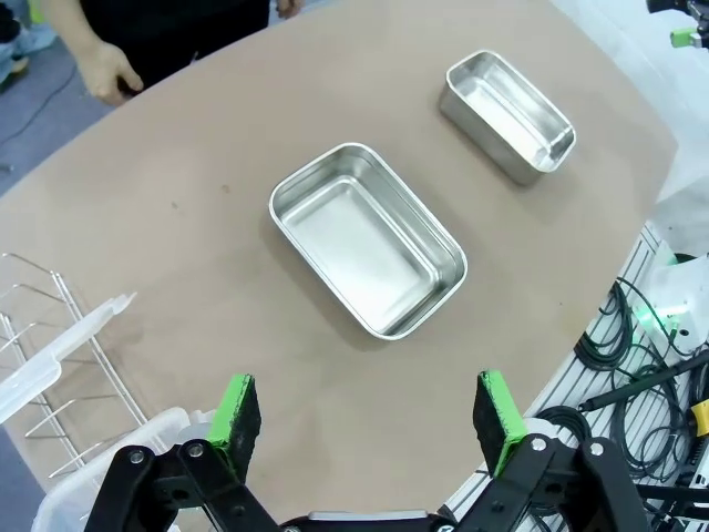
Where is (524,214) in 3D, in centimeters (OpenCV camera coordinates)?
(21.6, -6.8, 47.8)

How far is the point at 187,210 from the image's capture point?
39.5 centimetres

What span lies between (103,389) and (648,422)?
0.899 metres

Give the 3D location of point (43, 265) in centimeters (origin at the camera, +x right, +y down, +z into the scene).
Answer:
(-34.0, -0.3, 34.5)

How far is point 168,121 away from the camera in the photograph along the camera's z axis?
418 millimetres

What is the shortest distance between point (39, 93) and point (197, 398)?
1776 millimetres

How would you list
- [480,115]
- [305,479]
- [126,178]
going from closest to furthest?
[305,479] → [126,178] → [480,115]

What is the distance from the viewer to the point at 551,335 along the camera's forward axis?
0.440 m

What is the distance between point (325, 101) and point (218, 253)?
22.7cm

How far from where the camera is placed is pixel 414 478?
1.199 ft

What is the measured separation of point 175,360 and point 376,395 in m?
0.199

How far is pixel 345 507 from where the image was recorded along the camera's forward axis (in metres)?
0.345

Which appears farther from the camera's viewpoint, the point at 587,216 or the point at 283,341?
the point at 587,216

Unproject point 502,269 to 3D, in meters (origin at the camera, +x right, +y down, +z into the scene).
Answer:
(0.172, 0.002, 0.449)

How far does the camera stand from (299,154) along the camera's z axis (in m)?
0.437

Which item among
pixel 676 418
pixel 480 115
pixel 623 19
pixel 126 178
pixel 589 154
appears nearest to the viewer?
pixel 126 178

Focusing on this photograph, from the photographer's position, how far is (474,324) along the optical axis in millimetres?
424

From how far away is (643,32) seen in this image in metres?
0.942

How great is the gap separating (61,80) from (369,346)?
1.826 m

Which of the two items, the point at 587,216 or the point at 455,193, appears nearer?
the point at 455,193

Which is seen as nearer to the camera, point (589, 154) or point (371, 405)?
point (371, 405)

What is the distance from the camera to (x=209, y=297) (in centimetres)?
37.6

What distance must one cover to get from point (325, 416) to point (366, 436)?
0.045m
